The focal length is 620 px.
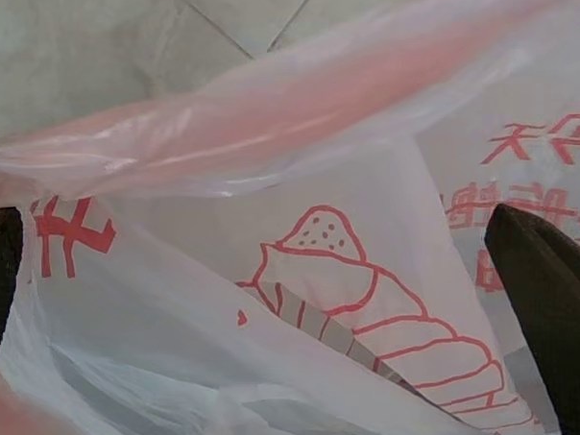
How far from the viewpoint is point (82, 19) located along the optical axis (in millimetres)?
575

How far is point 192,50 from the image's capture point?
21.89 inches

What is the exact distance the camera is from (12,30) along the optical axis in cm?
59.4

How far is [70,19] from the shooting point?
0.58 meters

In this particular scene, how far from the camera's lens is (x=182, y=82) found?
564 mm

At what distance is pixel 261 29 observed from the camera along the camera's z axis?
1.767 feet

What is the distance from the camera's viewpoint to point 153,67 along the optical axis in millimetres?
567

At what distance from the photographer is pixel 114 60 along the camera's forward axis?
575 millimetres
